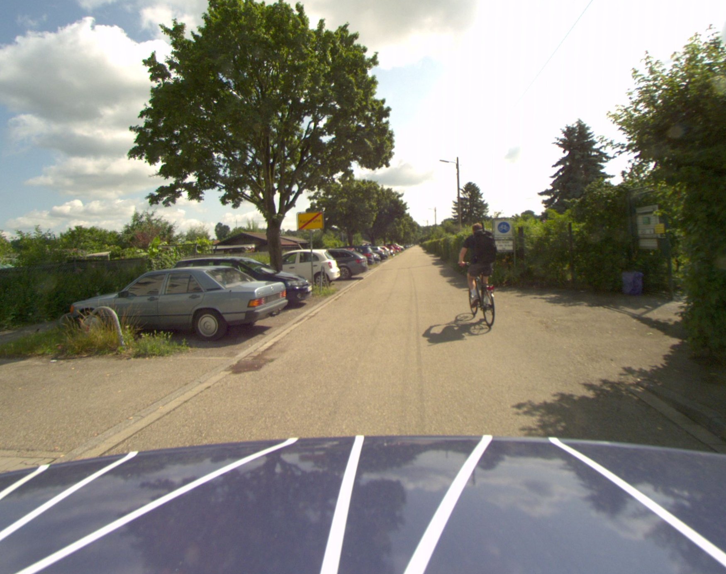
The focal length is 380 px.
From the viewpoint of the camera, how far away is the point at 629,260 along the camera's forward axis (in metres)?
9.15

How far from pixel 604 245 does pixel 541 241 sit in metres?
1.97

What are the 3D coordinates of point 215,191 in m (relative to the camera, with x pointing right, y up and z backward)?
(-5.48, 3.54, -13.60)

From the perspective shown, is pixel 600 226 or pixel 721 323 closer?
pixel 721 323

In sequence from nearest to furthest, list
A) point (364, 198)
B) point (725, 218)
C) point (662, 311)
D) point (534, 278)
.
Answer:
point (725, 218), point (662, 311), point (534, 278), point (364, 198)

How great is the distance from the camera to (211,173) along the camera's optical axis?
12621 mm

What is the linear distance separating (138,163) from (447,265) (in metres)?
18.6

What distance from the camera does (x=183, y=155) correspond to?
995 centimetres

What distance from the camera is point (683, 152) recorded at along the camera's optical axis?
3789 mm

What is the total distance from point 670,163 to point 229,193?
41.0 ft

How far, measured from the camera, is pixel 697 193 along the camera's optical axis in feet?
11.8

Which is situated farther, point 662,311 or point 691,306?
point 662,311

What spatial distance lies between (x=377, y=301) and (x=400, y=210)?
1212 inches

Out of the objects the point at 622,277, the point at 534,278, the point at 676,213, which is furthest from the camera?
the point at 534,278

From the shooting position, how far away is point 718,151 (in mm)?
3601

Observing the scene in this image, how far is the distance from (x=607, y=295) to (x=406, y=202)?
3141 cm

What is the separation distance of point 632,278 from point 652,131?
6137 millimetres

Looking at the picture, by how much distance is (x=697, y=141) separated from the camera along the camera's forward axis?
3662 millimetres

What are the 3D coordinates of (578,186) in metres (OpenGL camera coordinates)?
(20.62, 9.69, -35.58)

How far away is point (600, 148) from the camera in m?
4.66

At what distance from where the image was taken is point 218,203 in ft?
50.0

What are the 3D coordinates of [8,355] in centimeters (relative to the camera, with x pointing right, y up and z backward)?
(-607, -114, -657)

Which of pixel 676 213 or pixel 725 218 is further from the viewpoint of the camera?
pixel 676 213
